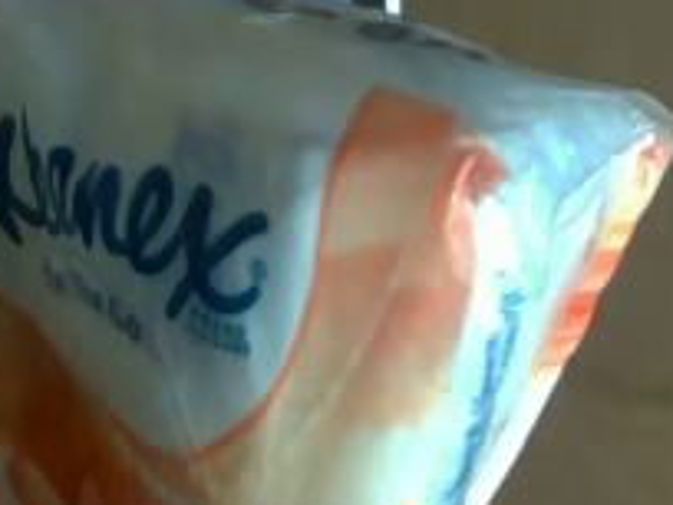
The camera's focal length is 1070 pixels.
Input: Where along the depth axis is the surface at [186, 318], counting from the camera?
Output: Estimated at 0.063 meters.
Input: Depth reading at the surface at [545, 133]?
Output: Maybe 0.064 meters.
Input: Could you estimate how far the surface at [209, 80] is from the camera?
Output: About 0.063 meters.
